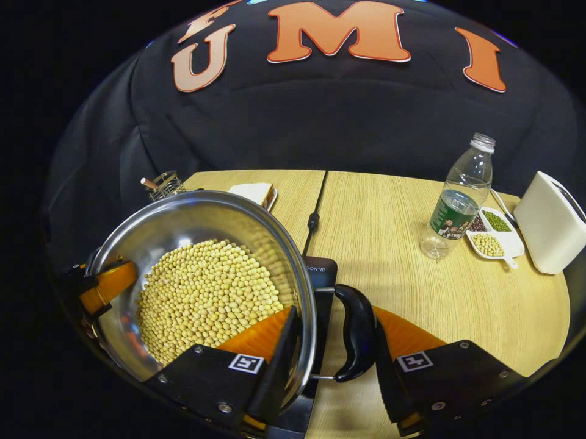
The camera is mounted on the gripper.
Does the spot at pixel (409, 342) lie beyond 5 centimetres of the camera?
Yep.
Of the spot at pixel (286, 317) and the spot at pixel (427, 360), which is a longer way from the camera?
The spot at pixel (286, 317).
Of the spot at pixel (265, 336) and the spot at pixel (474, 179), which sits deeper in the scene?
The spot at pixel (474, 179).
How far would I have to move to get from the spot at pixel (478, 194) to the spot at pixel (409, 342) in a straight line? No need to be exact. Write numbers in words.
Twenty centimetres.
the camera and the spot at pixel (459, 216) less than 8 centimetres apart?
Nope.
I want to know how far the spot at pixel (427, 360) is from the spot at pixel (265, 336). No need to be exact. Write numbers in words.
Eight centimetres.
